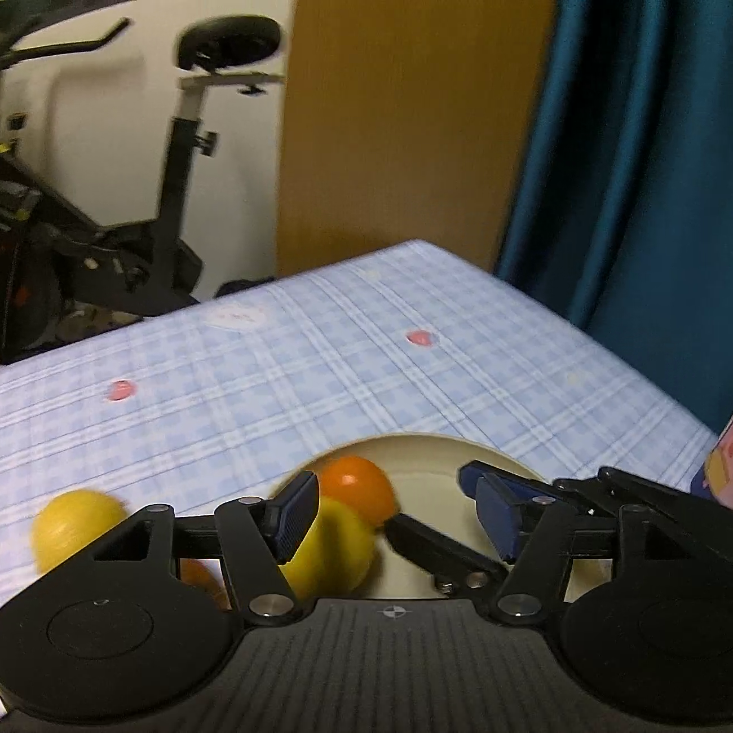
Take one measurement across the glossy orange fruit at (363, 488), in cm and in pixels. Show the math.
Physical size ≈ 4.4 cm
Opposite edges: (325, 466), (398, 509)
Apparent size = sqrt((398 - 325)^2 + (509 - 466)^2) = 85 px
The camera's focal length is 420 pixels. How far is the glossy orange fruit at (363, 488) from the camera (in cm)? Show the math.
Distance from the camera = focal length * physical size / apparent size = 420 * 4.4 / 85 = 21.7 cm
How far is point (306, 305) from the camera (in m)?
0.395
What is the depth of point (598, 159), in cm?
43.9
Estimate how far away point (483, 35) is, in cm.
36.5
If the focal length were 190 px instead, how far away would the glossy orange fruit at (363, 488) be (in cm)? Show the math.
Distance from the camera = focal length * physical size / apparent size = 190 * 4.4 / 85 = 9.8 cm
